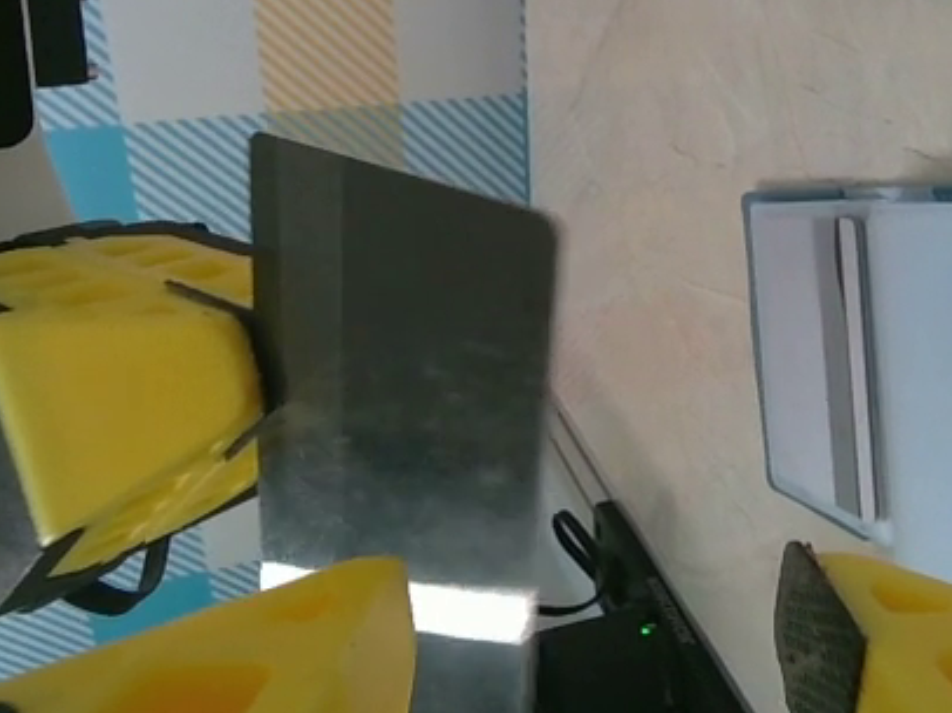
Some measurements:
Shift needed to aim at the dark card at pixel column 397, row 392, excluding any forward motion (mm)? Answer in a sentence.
That's 25 millimetres to the left and 5 millimetres up.

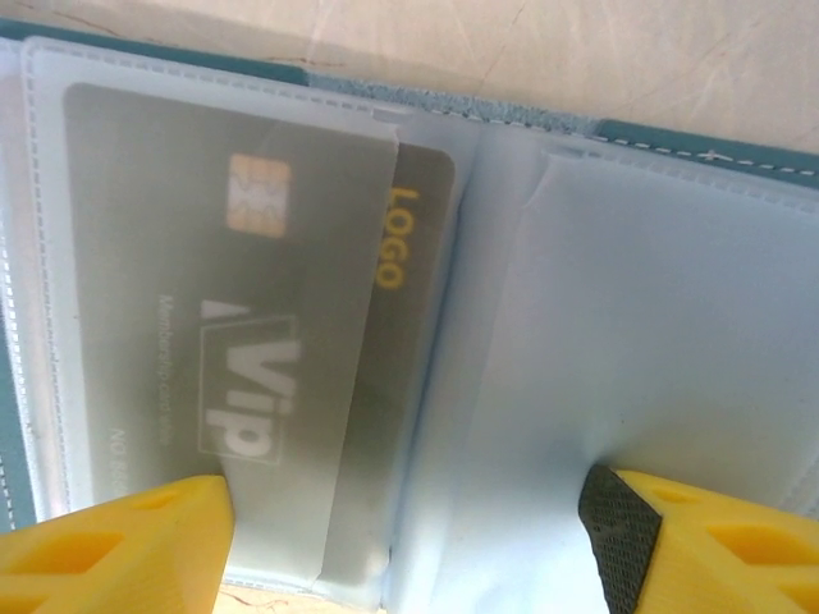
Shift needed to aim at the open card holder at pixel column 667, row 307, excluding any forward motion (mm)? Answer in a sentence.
That's 40 millimetres to the right and 37 millimetres up.

